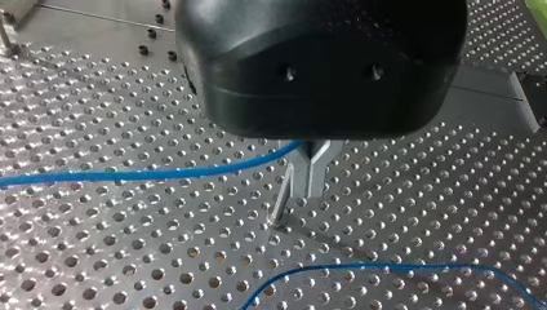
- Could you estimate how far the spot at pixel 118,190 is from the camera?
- 31.3 cm
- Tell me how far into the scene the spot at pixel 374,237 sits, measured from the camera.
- 32.7 cm
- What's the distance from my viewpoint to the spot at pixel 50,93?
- 36.2 cm
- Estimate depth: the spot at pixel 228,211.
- 32.3 cm
